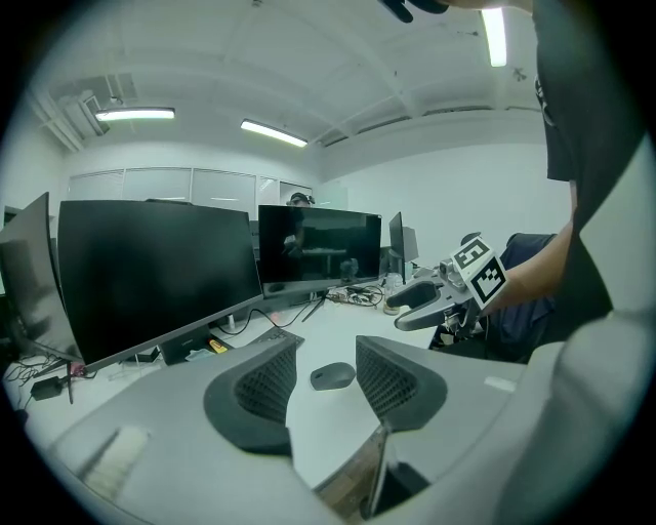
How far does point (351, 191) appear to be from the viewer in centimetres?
321.4

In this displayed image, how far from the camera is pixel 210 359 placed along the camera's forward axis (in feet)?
0.212

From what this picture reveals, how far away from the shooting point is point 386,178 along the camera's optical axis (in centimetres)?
266.2

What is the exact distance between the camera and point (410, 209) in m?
2.436

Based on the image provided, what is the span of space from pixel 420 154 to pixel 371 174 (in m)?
1.031

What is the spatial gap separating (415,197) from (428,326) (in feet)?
9.273

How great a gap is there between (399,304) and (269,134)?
2989 mm

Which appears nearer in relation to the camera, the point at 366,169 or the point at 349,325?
the point at 349,325

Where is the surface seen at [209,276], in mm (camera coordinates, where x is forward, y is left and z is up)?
(367, 328, -41)

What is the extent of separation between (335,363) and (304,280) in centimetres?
36.8

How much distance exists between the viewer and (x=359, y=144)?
2.981m

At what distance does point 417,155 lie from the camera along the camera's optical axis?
2.222 metres

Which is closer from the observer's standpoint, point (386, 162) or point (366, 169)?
point (386, 162)

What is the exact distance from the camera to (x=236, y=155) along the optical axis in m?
2.345

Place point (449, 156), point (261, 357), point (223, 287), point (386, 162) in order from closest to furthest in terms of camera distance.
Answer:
point (261, 357)
point (223, 287)
point (449, 156)
point (386, 162)

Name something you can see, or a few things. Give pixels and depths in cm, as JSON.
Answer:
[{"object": "mouse", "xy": [333, 376], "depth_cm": 31.8}]

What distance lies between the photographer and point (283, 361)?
93mm

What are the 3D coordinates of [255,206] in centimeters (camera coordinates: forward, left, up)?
(279.0, 142.1, 108.9)
